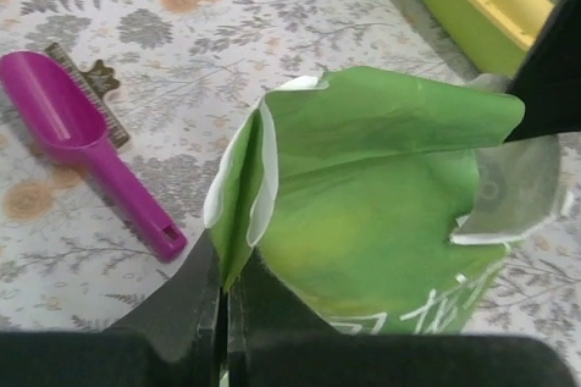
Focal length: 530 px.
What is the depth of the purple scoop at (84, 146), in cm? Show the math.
Actual size ≈ 22.5 cm
Edge pixels: (7, 53), (175, 255)
Size in pixels = √((175 − 7)² + (255 − 53)²) = 263 px
Depth = focal length × actual size ÷ size in pixels = 530 × 22.5 ÷ 263 = 45.3 cm
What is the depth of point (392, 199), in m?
0.164
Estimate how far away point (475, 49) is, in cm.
57.0
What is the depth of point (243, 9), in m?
0.601
